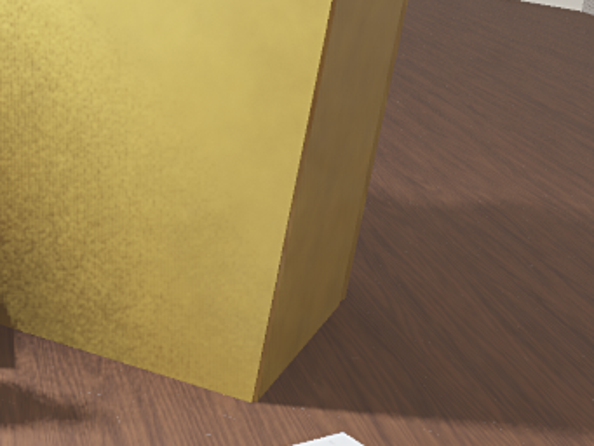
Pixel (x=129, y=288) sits 984 mm from the camera.
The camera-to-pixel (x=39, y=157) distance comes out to 981 mm.
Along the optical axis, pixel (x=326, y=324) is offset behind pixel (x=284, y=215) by 238 mm.
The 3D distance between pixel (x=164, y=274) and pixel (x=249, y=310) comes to 74 mm.
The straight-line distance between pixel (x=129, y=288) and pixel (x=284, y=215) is 145 mm.
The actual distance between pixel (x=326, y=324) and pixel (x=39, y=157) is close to 337 mm.
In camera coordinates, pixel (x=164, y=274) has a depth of 973 mm.
